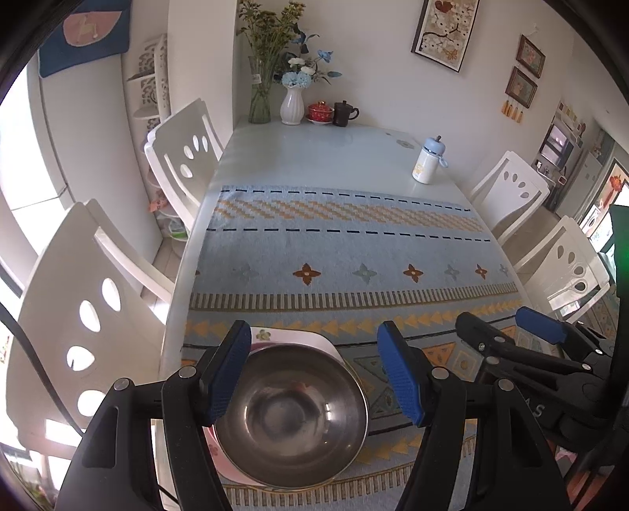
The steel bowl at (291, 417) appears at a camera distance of 17 centimeters.
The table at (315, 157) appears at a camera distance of 67 centimeters.
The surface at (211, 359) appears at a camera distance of 8 centimeters.
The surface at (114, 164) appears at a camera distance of 72 centimeters.
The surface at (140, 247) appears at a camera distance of 105 centimeters.
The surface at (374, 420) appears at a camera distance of 26 centimeters.
